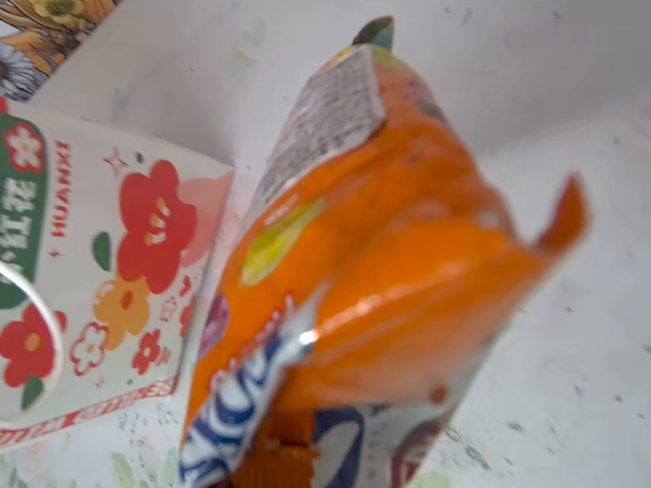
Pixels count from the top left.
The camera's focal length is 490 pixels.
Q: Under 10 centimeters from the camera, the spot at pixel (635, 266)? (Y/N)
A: N.
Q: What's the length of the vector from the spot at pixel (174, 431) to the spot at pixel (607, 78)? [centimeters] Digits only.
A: 38.1
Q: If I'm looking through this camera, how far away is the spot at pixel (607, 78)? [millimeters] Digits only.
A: 292
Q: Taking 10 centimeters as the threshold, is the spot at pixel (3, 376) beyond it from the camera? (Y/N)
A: Y.
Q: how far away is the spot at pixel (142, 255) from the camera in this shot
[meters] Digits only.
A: 0.315
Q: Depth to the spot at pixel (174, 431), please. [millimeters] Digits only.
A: 418
